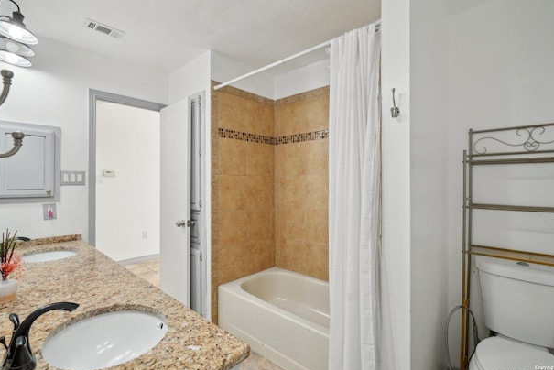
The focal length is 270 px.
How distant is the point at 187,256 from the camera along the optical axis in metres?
2.41

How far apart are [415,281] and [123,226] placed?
4.13m

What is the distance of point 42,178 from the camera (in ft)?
6.60

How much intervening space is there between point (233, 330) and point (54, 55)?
265cm

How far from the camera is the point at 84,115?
2.29 m

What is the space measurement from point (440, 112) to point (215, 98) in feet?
5.71

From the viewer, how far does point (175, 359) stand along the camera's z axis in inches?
29.2

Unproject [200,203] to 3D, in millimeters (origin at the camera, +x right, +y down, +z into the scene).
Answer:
(-693, 168, 2439)

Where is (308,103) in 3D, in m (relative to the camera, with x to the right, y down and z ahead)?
(0.31, -0.80, 2.62)

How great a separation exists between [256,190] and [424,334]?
1765 millimetres

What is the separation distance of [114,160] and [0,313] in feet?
11.2

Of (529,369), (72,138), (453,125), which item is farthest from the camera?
(72,138)

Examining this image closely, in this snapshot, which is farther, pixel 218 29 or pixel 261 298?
pixel 261 298

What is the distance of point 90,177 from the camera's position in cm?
232

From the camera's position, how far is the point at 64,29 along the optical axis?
2.02 metres

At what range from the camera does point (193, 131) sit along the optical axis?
249 centimetres

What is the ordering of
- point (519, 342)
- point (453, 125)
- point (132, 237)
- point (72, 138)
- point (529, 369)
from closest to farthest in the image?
point (529, 369) → point (519, 342) → point (453, 125) → point (72, 138) → point (132, 237)

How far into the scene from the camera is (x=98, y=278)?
1319 mm

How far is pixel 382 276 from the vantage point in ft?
4.40

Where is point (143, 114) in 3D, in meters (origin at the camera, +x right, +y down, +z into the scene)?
(-2.12, -1.12, 4.29)

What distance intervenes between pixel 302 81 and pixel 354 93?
1.33 m

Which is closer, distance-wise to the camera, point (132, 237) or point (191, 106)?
point (191, 106)

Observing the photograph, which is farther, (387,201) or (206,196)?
(206,196)
